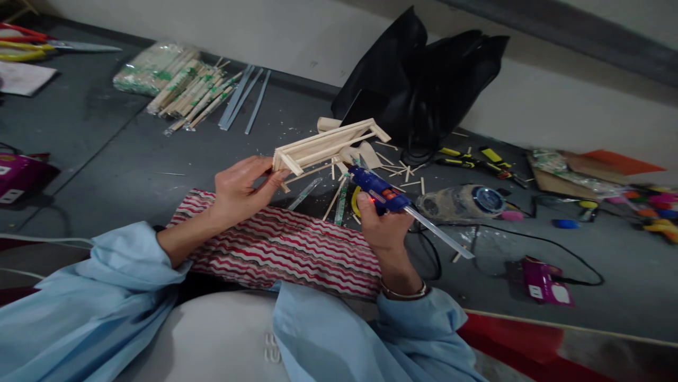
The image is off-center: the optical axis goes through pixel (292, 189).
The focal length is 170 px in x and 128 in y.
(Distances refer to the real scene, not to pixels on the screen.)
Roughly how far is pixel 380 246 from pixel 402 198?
9.7 centimetres

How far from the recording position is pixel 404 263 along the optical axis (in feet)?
0.794

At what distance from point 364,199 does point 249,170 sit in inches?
6.36

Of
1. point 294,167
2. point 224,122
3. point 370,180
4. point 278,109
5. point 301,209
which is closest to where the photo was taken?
point 294,167

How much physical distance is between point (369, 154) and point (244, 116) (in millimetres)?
329

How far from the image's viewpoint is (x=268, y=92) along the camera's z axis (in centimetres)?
44.2

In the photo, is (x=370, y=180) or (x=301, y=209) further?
(x=301, y=209)

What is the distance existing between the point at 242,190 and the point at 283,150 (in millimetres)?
75

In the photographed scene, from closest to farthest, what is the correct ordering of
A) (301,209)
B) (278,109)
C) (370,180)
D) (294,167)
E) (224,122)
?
(294,167) < (370,180) < (301,209) < (224,122) < (278,109)

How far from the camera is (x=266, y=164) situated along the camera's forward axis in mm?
193

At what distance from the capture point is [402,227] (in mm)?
222

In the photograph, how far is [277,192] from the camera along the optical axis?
1.135ft

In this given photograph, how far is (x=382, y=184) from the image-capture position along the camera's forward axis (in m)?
0.216

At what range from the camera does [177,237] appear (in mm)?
216

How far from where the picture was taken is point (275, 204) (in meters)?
0.340

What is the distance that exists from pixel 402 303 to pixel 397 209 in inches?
8.36

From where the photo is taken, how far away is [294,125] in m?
0.413

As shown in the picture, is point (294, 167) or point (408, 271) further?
point (408, 271)

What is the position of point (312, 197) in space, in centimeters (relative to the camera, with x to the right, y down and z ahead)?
(4.1, 2.2, 35.1)

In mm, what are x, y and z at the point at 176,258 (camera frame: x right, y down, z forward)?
(-160, 124, 230)

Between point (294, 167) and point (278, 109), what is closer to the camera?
point (294, 167)

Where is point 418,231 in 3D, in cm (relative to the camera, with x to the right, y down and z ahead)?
(27.7, 12.1, 36.9)

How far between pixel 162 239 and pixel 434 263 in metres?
0.499
